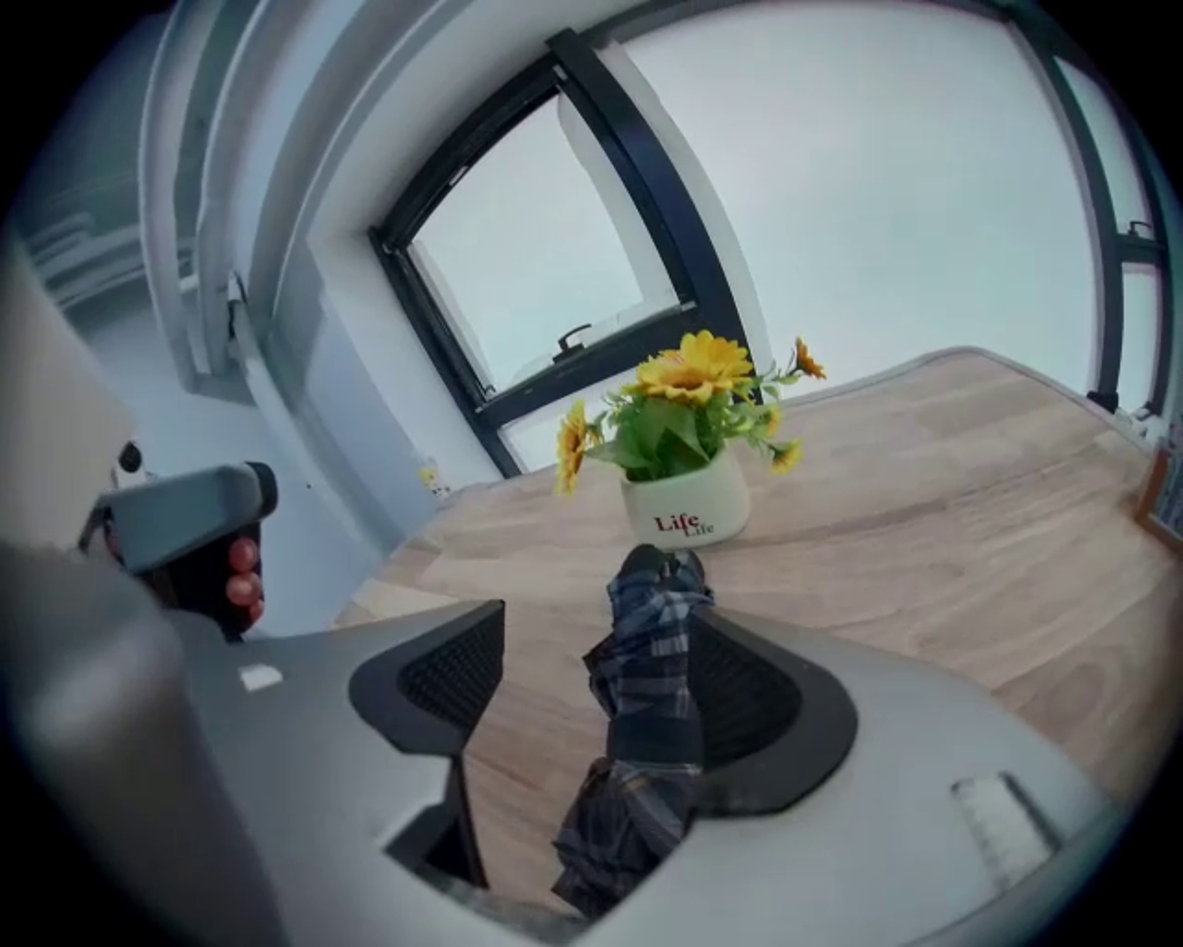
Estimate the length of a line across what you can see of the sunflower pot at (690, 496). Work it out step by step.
Physical size ~ 11.5 cm
Edges: (631, 523), (747, 486)
Size in pixels = sqrt((747 - 631)**2 + (523 - 486)**2) = 122 px
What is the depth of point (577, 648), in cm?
21.3
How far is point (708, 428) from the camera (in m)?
0.218
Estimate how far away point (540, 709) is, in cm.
17.4
